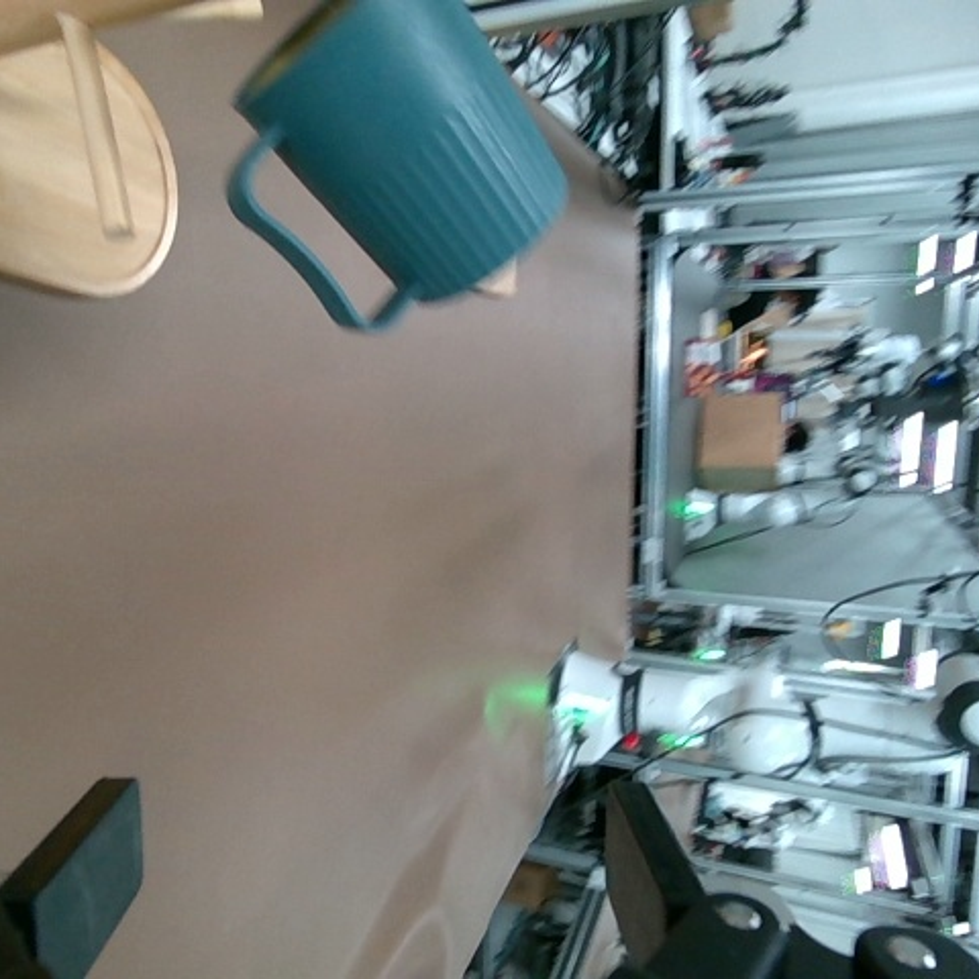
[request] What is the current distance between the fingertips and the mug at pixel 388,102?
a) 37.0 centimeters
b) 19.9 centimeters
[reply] b
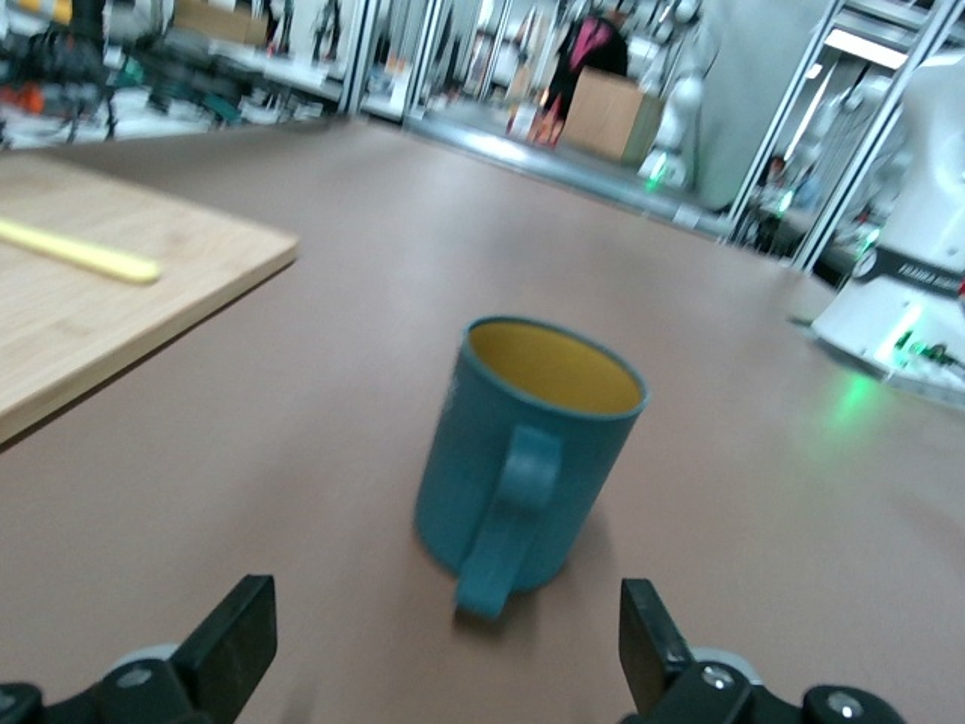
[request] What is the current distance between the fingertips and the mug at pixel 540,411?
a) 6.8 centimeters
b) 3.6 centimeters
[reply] a
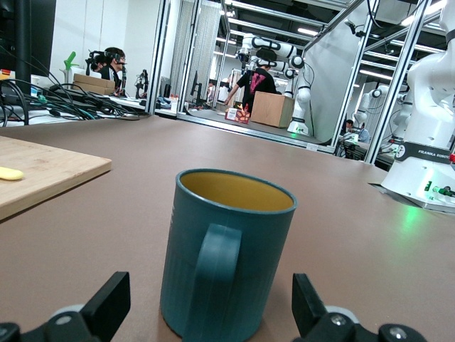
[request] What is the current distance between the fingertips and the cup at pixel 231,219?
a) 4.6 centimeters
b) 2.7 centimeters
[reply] a
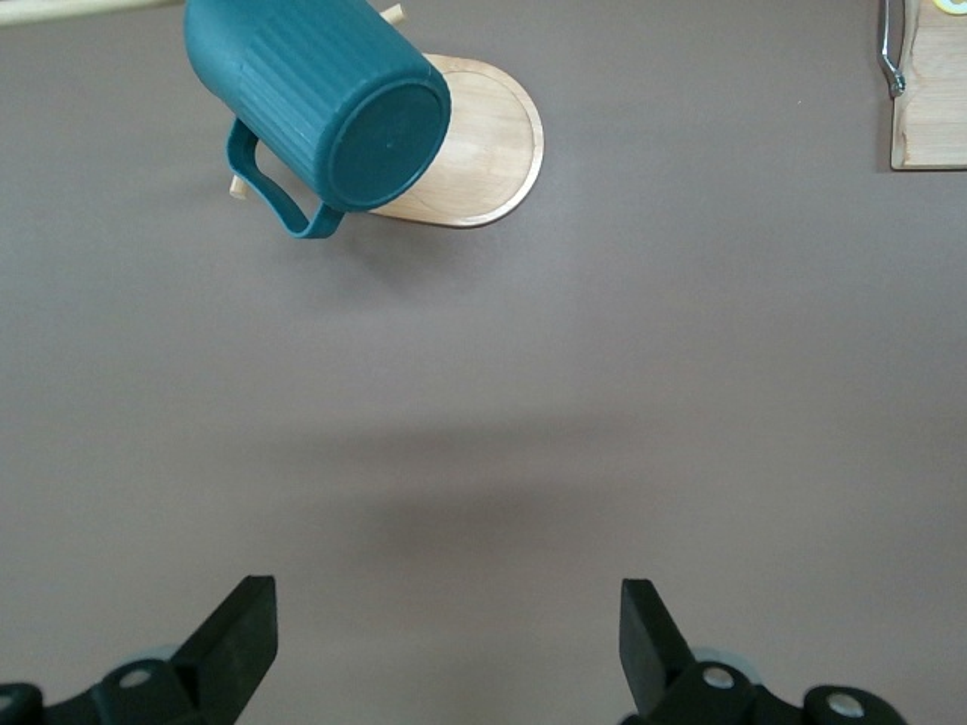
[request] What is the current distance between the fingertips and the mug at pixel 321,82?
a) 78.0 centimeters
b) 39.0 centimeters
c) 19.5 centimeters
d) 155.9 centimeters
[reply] c
